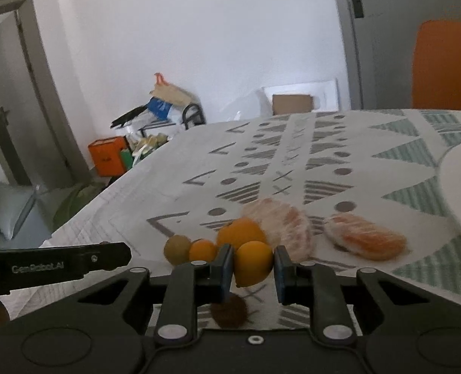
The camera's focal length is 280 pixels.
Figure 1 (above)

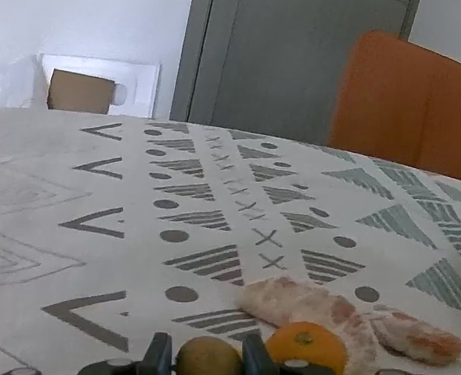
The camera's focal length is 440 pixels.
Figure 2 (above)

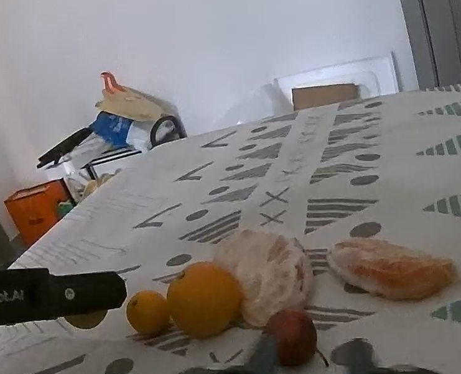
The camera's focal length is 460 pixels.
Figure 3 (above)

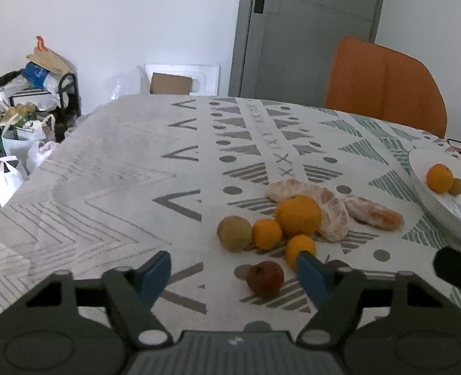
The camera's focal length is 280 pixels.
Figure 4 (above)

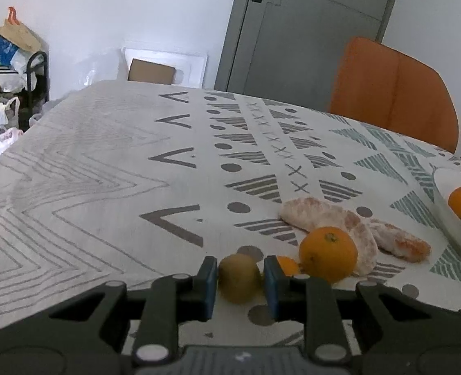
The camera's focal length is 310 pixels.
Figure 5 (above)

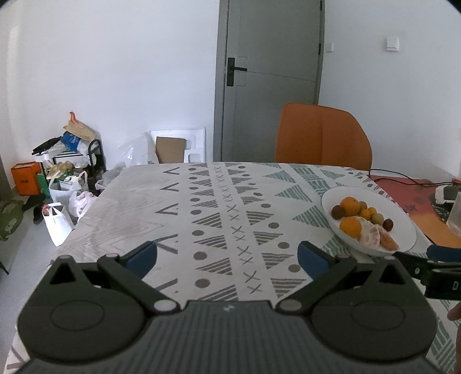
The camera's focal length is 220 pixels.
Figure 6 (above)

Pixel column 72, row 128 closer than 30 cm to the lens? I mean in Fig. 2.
nope
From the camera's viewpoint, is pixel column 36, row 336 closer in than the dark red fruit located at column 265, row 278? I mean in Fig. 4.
yep
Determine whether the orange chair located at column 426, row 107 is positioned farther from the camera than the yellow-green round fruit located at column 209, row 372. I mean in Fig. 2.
yep
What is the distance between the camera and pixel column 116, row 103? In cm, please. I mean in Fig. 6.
~150.8 cm
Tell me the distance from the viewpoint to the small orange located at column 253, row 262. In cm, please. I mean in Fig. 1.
~12.0 cm
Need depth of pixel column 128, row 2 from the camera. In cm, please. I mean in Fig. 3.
~189.0 cm
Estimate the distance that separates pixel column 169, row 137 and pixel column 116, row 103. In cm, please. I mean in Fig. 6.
~56.9 cm
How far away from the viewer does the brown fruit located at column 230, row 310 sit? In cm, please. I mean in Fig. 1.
~18.2 cm
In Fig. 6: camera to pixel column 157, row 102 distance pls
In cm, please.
~156.3 cm
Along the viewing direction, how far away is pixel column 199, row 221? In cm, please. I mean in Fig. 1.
~28.4 cm
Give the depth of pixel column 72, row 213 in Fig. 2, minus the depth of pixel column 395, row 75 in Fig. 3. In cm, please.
-131.3 cm
